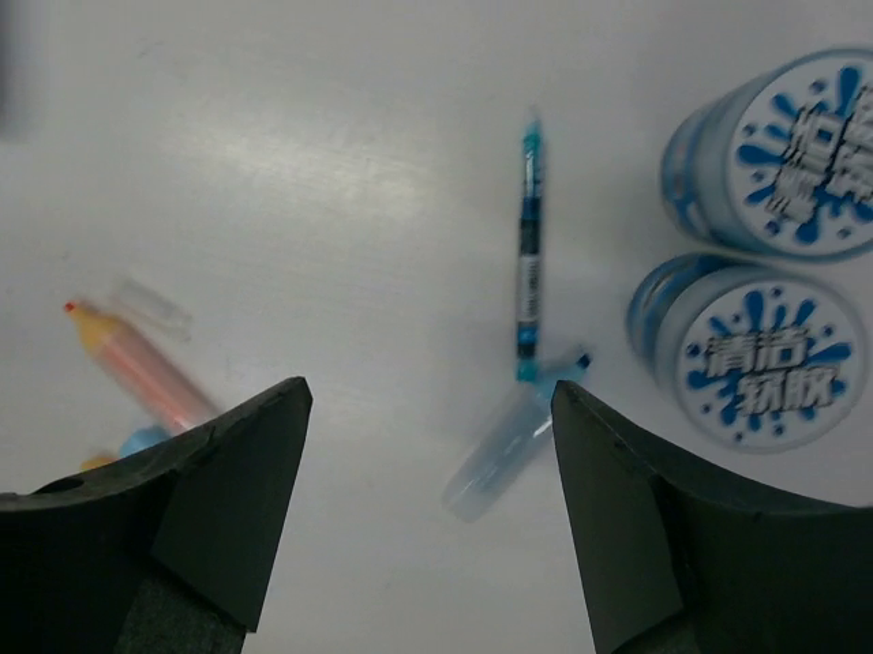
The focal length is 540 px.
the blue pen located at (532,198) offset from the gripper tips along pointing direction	11.3 cm
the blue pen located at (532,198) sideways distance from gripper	4.2 cm to the right
